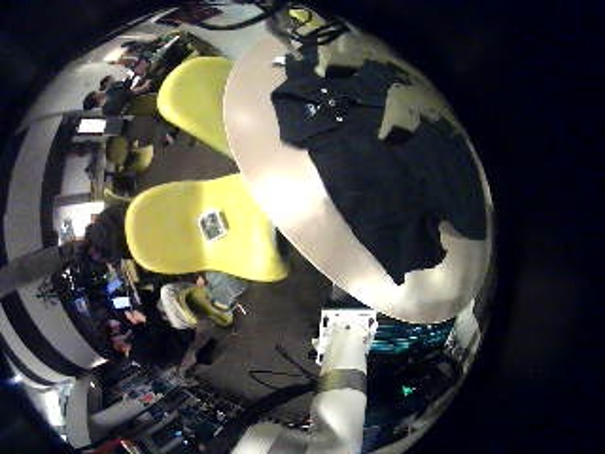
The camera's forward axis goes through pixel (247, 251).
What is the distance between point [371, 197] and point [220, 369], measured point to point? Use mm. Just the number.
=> 2784
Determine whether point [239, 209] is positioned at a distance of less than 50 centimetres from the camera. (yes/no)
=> no
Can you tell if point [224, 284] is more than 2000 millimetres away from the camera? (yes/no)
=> no
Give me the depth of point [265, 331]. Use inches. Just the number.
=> 50.9
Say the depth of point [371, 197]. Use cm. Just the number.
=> 15.2
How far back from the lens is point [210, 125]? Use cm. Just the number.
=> 35.0
